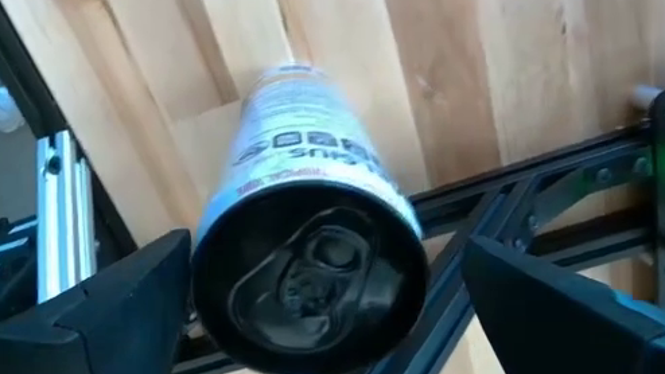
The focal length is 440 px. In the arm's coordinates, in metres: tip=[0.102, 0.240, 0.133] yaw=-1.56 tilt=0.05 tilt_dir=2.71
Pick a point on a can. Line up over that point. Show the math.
Can: pixel (310, 269)
Spot straight below the gripper: (339, 249)
Gap right in the picture ≈ -0.007 m
Gap up in the picture ≈ 0.002 m
Picture right, in the arm's axes = (cos(yaw), sin(yaw)) = (cos(-1.56), sin(-1.56)) = (0.011, -1.000)
Picture up, in the arm's axes = (-sin(yaw), cos(yaw)) = (1.000, 0.011)
Move = gap right * picture right + gap up * picture up = -0.007 * (0.011, -1.000) + 0.002 * (1.000, 0.011) = (0.002, 0.007) m
Goal = tip + move = (0.102, 0.240) + (0.002, 0.007) = (0.104, 0.247) m
Distance to move = sqrt(0.002^2 + 0.007^2) = 0.007 m
Lined up before moving (within 0.02 m)? 0.007 < 0.02, so yes
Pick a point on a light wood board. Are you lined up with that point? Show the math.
Light wood board: pixel (486, 36)
Spot straight below the gripper: (339, 249)
Gap right in the picture ≈ 0.085 m
Gap up in the picture ≈ 0.037 m
Picture right, in the arm's axes = (cos(yaw), sin(yaw)) = (cos(-1.56), sin(-1.56)) = (0.011, -1.000)
Picture up, in the arm's axes = (-sin(yaw), cos(yaw)) = (1.000, 0.011)
Move = gap right * picture right + gap up * picture up = 0.085 * (0.011, -1.000) + 0.037 * (1.000, 0.011) = (0.038, -0.085) m
Goal = tip + move = (0.102, 0.240) + (0.038, -0.085) = (0.140, 0.155) m
Distance to move = sqrt(0.038^2 + (-0.085)^2) = 0.093 m
Lined up (within 0.02 m)? 0.093 >= 0.02, so no
